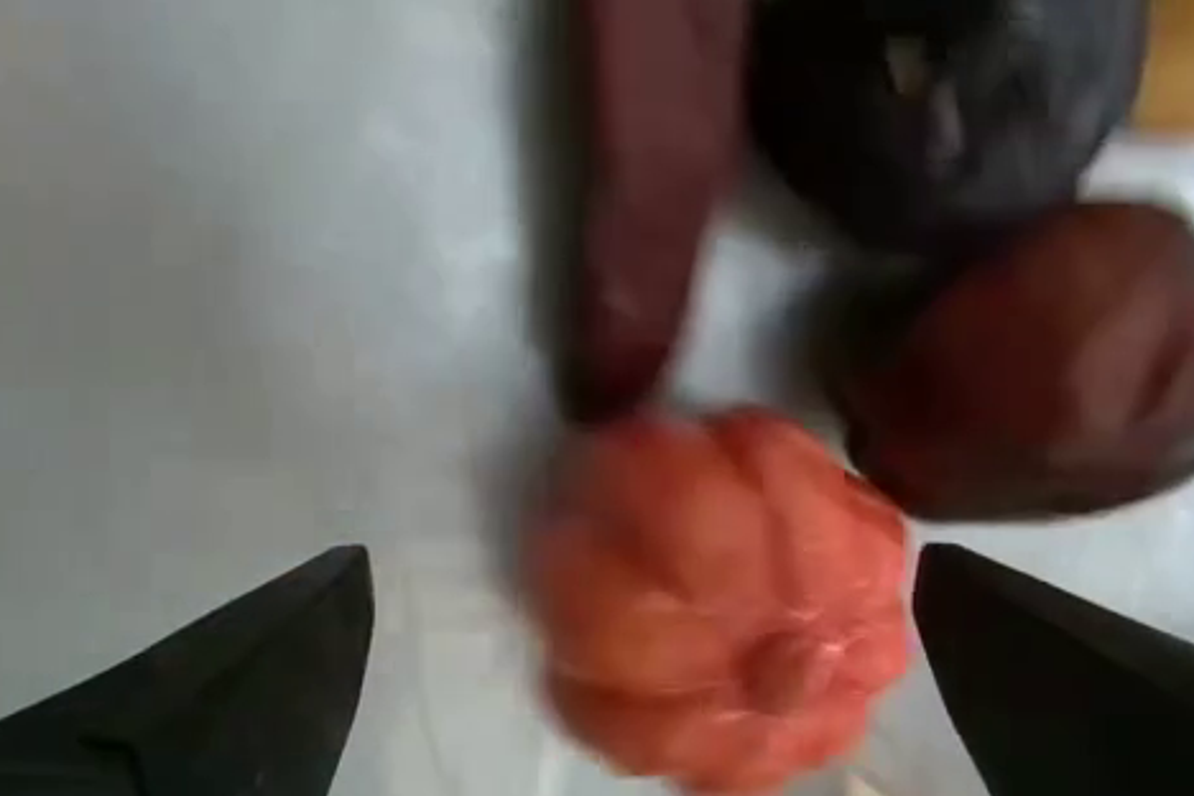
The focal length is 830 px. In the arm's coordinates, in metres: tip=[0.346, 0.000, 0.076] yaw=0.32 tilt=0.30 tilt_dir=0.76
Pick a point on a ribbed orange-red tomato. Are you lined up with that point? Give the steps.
Ribbed orange-red tomato: pixel (720, 605)
Where the gripper would land: (561, 494)
Error right in the image ≈ 0.022 m
Error up in the image ≈ -0.016 m
Image right, in the arm's axes = (cos(yaw), sin(yaw)) = (cos(0.32), sin(0.32)) = (0.949, 0.315)
Image up, in the arm's axes = (-sin(yaw), cos(yaw)) = (-0.315, 0.949)
Move = error right * image right + error up * image up = 0.022 * (0.949, 0.315) + (-0.016) * (-0.315, 0.949) = (0.026, -0.008) m
New position = tip + move = (0.346, 0.000) + (0.026, -0.008) = (0.372, -0.008) m
Length of the move = sqrt(0.026^2 + (-0.008)^2) = 0.027 m
Lined up (within 0.02 m)? 0.027 >= 0.02, so no
